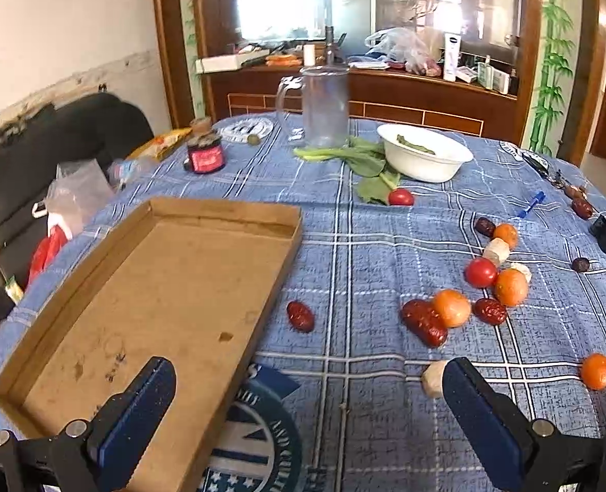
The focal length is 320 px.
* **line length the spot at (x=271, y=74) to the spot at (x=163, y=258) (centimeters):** 96
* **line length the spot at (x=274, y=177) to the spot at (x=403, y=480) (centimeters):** 41
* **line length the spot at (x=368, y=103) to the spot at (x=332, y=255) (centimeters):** 82
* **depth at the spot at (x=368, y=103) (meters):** 0.96
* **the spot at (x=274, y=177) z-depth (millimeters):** 464
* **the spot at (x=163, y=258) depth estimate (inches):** 13
